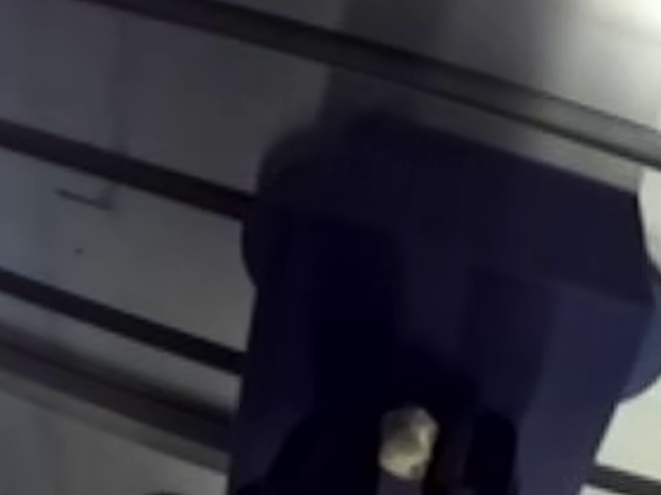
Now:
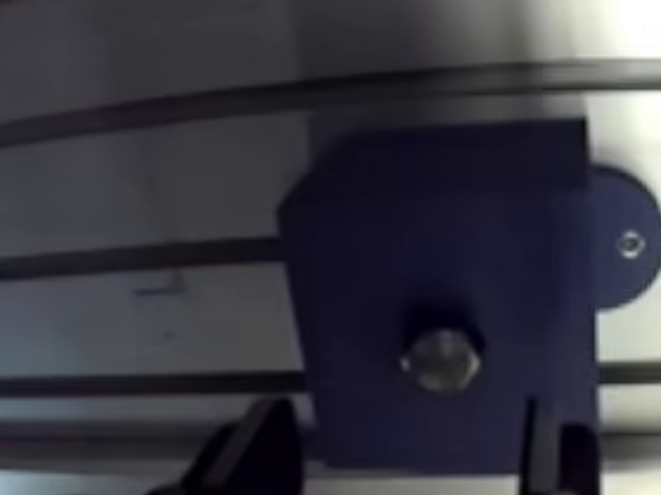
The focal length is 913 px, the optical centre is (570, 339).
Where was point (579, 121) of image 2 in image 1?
[630, 197]
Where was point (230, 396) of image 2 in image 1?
[133, 341]
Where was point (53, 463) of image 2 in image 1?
out of view
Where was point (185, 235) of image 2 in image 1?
[140, 151]
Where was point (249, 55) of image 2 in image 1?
out of view
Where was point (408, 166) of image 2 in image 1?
[439, 191]
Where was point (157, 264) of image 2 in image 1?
[97, 169]
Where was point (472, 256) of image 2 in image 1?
[488, 336]
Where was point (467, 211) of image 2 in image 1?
[504, 284]
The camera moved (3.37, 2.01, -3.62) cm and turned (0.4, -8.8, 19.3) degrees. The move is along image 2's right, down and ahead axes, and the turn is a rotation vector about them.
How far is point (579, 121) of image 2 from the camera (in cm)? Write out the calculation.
In image 1: (630, 197)
Lens distortion: small
Corrected for the turn = (630, 197) rotated by (-0.4, 8.8, -19.3) degrees = (720, 165)
Shift in x = 720 - 579 = 141 px
Pixels from centre = 720 - 570 = 150 px
Depth = (focal length * move right - pixels from centre * move ahead) / shift = (913 * 3.37 - 150 * (-3.62)) / 141 = (3076.81 - (-543)) / 141 = 3619.81 / 141 = 25.7 cm
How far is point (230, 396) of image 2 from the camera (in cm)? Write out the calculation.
In image 1: (133, 341)
Lens distortion: too large to triangulate
Depth by eye ≈ 30.9 cm
